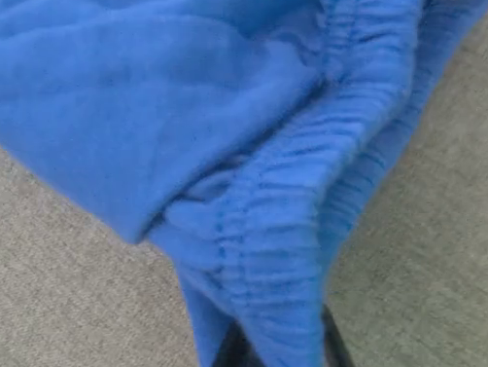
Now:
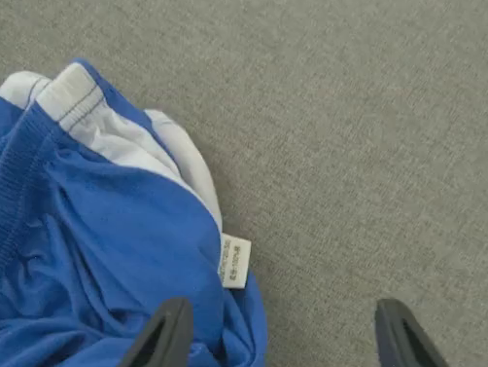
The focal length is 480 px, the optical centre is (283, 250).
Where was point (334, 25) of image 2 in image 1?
out of view
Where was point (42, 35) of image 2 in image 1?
out of view
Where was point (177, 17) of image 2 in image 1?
out of view
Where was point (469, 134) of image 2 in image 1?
out of view
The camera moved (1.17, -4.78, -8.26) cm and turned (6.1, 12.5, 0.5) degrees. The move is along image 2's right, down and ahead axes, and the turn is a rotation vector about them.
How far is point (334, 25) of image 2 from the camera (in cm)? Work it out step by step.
Match in image 1: out of view, so can't triangulate
Depth by eye ~ 27.5 cm
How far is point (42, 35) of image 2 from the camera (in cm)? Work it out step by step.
Match in image 1: out of view, so can't triangulate
Depth by eye ~ 25.9 cm
